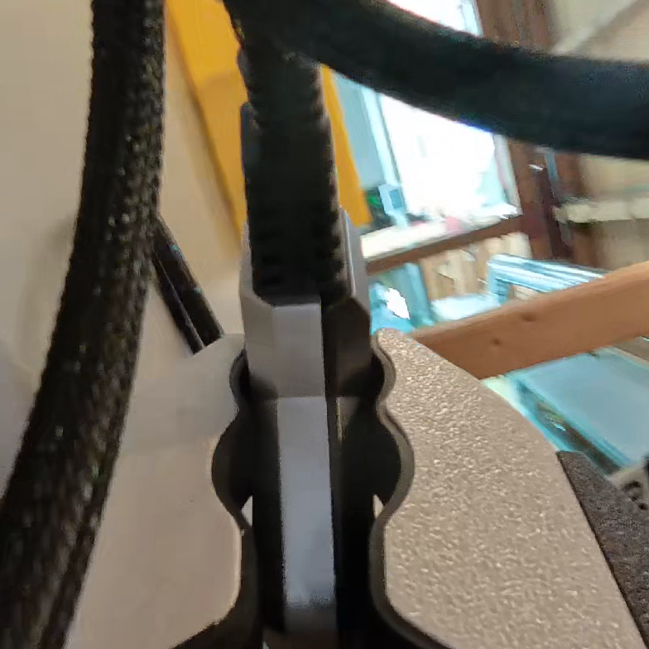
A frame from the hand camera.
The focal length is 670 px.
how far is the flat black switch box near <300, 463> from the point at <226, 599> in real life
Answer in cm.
2.9 centimetres

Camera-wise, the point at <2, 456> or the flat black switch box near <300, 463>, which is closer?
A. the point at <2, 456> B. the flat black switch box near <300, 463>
B

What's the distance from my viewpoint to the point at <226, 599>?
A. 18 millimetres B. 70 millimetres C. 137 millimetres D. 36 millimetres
B

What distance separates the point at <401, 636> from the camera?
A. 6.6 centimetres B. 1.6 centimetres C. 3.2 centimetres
A

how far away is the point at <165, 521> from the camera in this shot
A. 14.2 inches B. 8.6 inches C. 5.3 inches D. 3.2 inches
D

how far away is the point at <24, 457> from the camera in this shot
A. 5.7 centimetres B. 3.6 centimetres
A

